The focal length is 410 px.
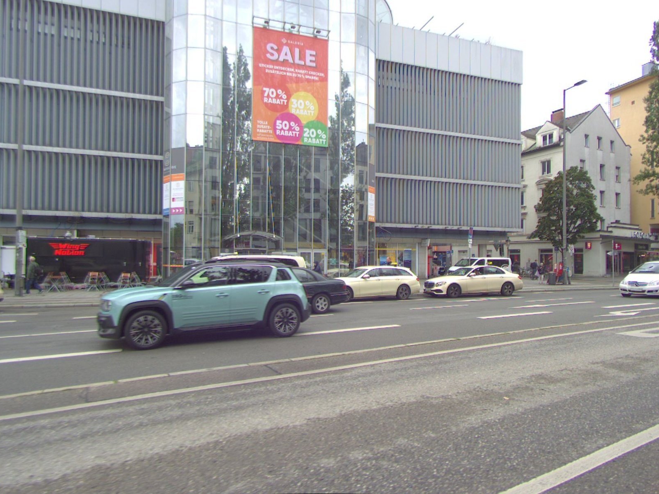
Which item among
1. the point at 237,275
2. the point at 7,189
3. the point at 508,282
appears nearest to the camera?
the point at 237,275

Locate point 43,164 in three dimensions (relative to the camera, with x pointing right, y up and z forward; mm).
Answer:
(-18716, 5176, 26335)

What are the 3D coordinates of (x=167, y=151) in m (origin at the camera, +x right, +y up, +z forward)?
(-9.66, 5.43, 23.98)

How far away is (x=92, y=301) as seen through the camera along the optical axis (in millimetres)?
15698

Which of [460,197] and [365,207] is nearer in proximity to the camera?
[365,207]

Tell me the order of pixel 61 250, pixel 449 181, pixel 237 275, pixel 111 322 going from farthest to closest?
pixel 449 181, pixel 61 250, pixel 111 322, pixel 237 275

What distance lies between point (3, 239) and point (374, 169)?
27804 mm

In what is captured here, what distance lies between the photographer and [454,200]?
36.0 m

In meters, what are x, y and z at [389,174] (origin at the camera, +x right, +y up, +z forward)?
(4.98, 5.76, 33.83)

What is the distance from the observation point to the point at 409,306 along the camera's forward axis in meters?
13.2

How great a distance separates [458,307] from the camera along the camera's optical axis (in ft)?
42.7

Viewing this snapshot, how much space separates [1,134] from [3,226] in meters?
5.65

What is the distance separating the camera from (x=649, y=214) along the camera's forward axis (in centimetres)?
5320

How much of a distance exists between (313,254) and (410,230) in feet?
36.6

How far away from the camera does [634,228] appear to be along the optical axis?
49.5 meters

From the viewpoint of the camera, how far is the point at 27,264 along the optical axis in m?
19.4

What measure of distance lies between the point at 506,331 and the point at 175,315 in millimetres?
6166

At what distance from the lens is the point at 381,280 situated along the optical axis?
1734 centimetres

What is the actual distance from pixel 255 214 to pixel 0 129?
56.7ft

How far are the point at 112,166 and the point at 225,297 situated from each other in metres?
24.7

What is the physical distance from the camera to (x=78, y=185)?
26455mm

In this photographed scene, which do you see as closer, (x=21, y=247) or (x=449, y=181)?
(x=21, y=247)

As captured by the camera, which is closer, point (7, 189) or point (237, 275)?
point (237, 275)
